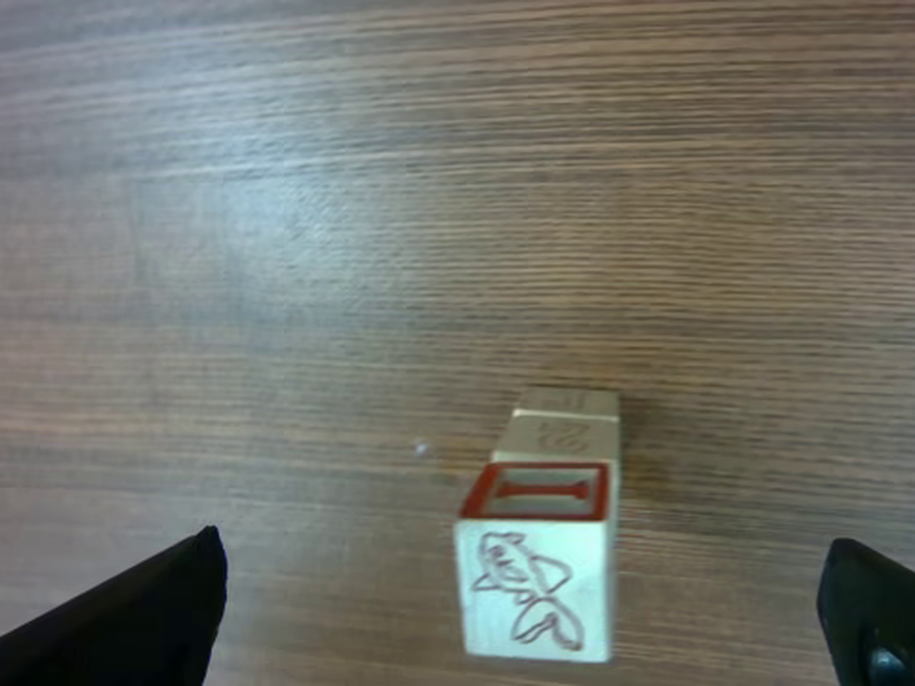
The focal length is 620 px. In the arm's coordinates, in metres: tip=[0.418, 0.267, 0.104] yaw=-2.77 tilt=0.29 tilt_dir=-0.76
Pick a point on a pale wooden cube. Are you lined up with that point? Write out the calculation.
Pale wooden cube: pixel (534, 526)
Where the gripper would land: (543, 480)
Error right in the image ≈ 0.000 m
Error up in the image ≈ -0.004 m
Image right, in the arm's axes = (cos(yaw), sin(yaw)) = (cos(-2.77), sin(-2.77)) = (-0.932, -0.363)
Image up, in the arm's axes = (-sin(yaw), cos(yaw)) = (0.363, -0.932)
Move = error right × image right + error up × image up = 0.000 × (-0.932, -0.363) + (-0.004) × (0.363, -0.932) = (-0.001, 0.004) m
Goal = tip + move = (0.418, 0.267) + (-0.001, 0.004) = (0.417, 0.271) m
Distance to move = √((-0.001)² + 0.004²) = 0.004 m
Lined up (within 0.02 m)? 0.004 < 0.02, so yes
